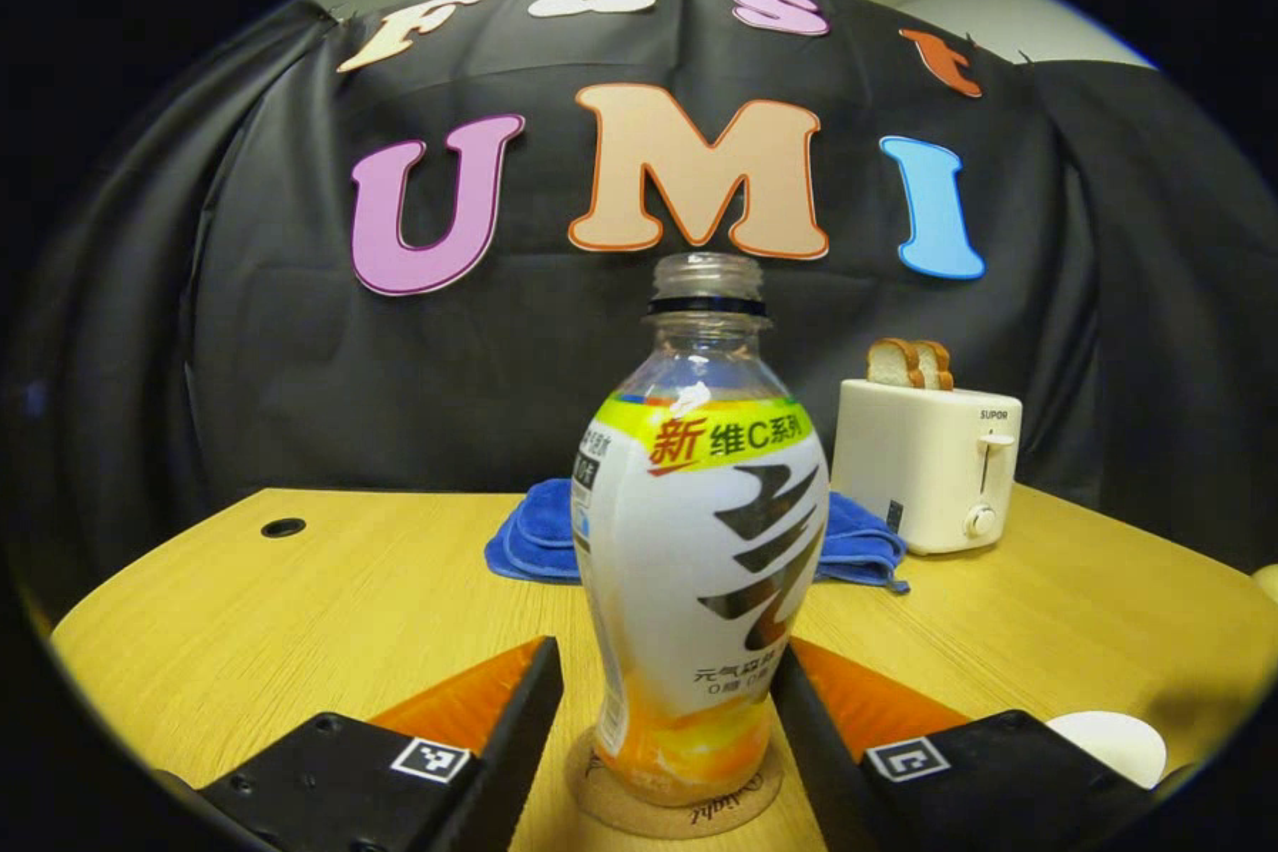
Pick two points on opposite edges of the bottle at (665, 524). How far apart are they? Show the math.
True span: about 5.5 cm
Edge pixels: (571, 507), (819, 552)
Span in the image = sqrt((819 - 571)^2 + (552 - 507)^2) = 252 px
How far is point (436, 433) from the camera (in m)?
0.521
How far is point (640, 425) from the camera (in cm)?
8.6
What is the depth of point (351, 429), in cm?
49.7
